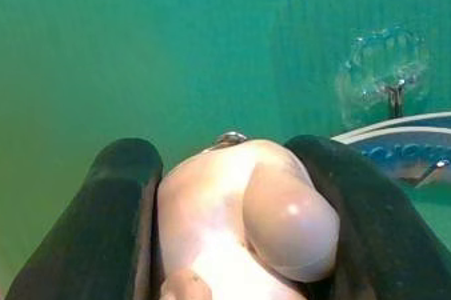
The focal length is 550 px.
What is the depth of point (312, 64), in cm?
11.4
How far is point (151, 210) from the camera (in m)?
0.081
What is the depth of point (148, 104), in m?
0.109
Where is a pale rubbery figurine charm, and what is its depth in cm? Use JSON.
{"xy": [247, 230], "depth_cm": 7.4}
